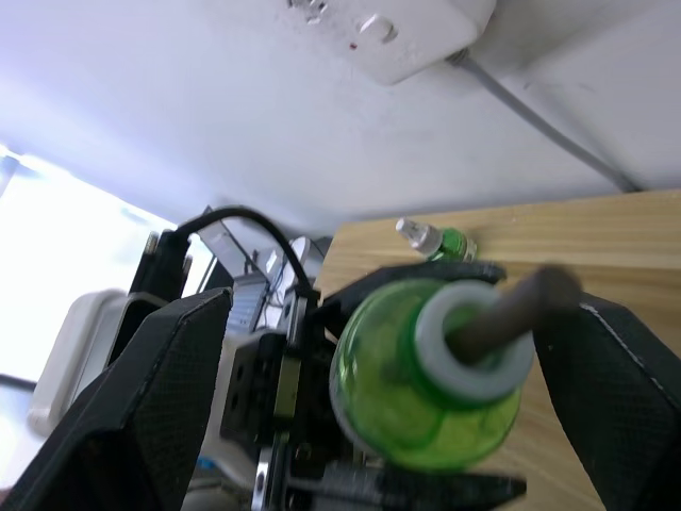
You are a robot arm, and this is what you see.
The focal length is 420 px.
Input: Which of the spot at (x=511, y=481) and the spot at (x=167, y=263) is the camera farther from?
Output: The spot at (x=167, y=263)
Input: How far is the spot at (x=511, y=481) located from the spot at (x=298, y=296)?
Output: 9.6 cm
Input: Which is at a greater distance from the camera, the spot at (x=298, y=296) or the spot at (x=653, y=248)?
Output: The spot at (x=653, y=248)
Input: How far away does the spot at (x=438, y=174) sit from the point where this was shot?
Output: 40.4 cm
